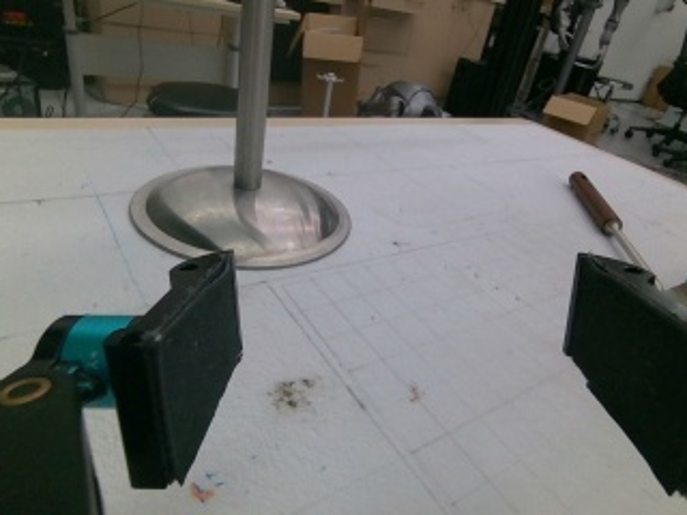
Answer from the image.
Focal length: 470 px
dist the spot at pixel 215,155 to the spot at pixel 89,155? Use meters.
0.10 m.

What depth does the camera see the spot at pixel 33,89 at? Use meters.
1.44 m.

What is the depth value of the spot at pixel 89,155? Use meters.
0.37 m.

Is the spot at pixel 497,82 in excess of 2.7 m from the lens? Answer yes or no.
No.

Not the pixel distance, the real one: how far is the spot at pixel 445,22 from the spot at pixel 363,110? Use meters.
0.97 m.

